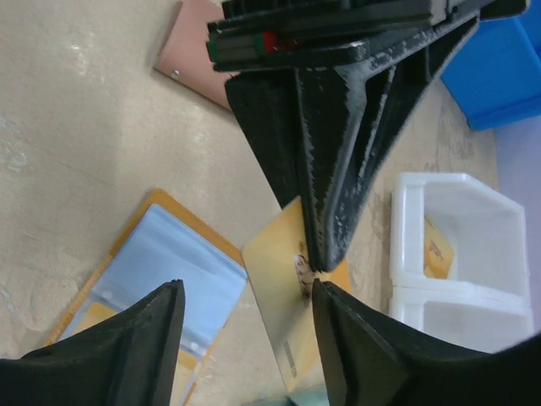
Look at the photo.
Were both items moved onto the same ray from the camera without changing their distances, which would be the occluder, the thin credit card at (275,254) or the brown wallet at (183,63)?
[A] the thin credit card
[B] the brown wallet

[A]

If the image is cropped to the columns between its left edge and the thin credit card at (275,254)'s center, is the brown wallet at (183,63)'s center inside the crop?
[A] yes
[B] no

[A]

For which would a laser rangefinder at the camera measure a shorter light flight time: the thin credit card at (275,254) or the brown wallet at (183,63)?
[A] the thin credit card
[B] the brown wallet

[A]

When swapping the thin credit card at (275,254) and the brown wallet at (183,63), which object travels toward the left of the frame: the brown wallet at (183,63) or the thin credit card at (275,254)?
[A] the thin credit card
[B] the brown wallet

[A]

